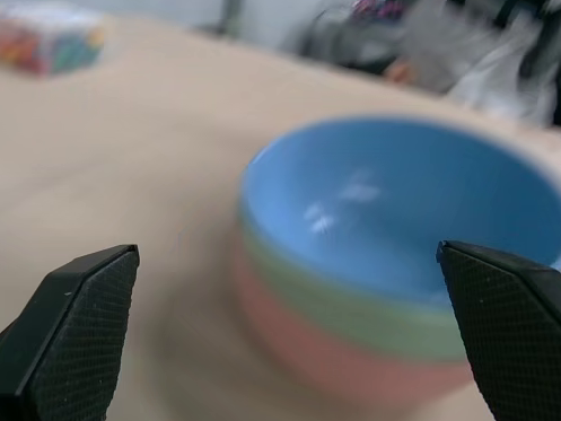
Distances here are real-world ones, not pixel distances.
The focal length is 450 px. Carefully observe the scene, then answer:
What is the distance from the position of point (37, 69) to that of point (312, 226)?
0.411m

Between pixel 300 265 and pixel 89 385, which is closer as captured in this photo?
pixel 89 385

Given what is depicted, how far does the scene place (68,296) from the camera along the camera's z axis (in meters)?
0.068

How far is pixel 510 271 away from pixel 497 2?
0.191m

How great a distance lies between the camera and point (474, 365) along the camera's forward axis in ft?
0.294

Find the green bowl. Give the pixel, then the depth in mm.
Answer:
(361, 310), 144 mm

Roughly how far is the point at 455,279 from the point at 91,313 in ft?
0.245

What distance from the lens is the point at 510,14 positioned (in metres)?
0.223

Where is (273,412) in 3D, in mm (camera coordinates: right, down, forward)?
(-3, 83, 181)

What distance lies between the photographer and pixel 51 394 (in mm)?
58

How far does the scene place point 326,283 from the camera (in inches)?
5.75

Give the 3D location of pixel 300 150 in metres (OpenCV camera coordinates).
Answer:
(0.010, -0.031, 0.236)

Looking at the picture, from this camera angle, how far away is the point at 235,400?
183mm

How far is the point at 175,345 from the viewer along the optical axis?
0.201 meters

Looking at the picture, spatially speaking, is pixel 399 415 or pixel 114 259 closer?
pixel 114 259

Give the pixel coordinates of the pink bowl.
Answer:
[322, 359]

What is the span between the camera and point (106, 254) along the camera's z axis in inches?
3.51

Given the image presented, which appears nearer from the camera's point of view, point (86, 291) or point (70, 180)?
point (86, 291)

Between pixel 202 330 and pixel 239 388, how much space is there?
35 millimetres
